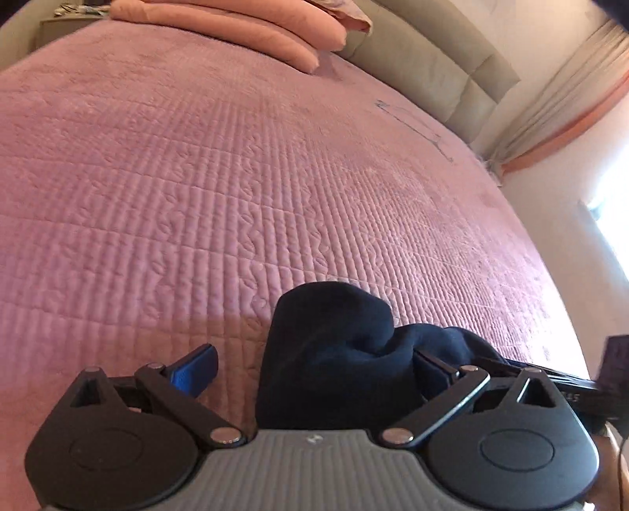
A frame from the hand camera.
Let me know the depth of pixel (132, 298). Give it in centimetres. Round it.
13cm

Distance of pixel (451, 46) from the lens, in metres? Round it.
0.97m

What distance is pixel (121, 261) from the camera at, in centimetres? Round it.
14cm

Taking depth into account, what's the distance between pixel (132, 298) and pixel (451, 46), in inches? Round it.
63in

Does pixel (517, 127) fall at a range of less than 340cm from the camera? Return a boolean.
true

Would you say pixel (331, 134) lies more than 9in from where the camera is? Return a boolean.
true

